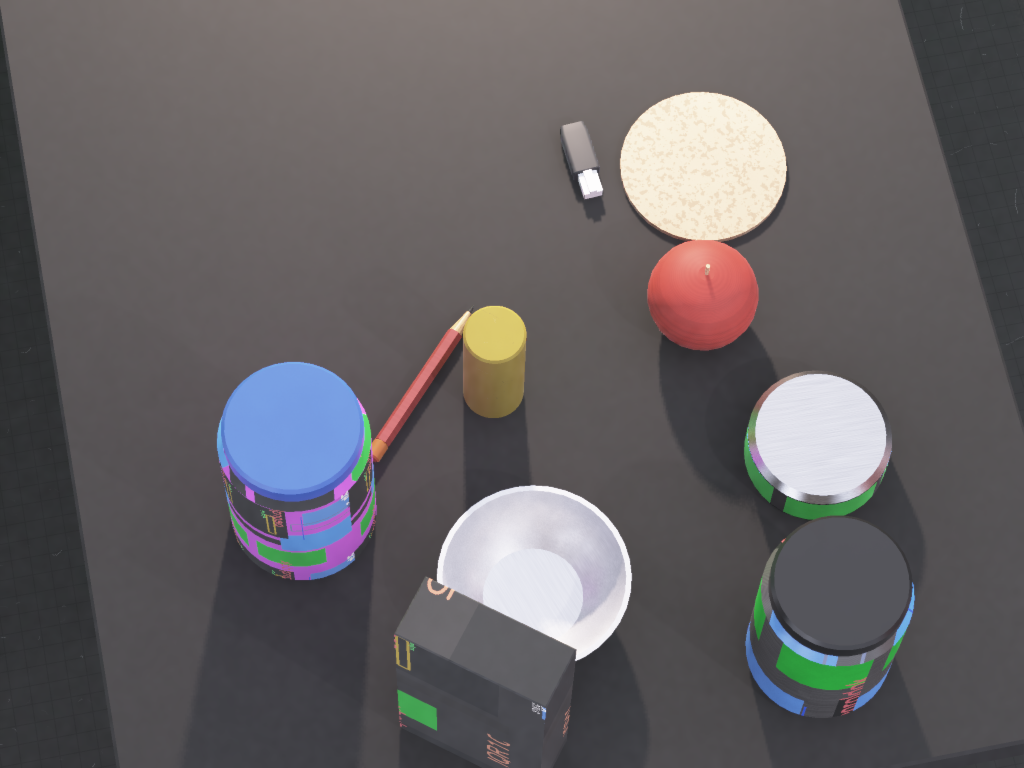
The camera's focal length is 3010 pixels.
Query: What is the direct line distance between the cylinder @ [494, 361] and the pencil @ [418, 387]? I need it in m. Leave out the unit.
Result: 0.09
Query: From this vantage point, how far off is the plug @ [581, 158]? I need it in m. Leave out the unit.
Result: 1.86
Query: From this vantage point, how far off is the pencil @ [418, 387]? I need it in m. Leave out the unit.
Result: 1.80
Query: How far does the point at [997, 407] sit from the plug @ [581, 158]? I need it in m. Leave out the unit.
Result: 0.30
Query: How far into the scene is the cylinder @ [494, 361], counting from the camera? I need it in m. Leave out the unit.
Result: 1.73
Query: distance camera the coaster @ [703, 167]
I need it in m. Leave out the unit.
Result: 1.87
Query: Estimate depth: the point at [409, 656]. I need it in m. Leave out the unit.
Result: 1.59
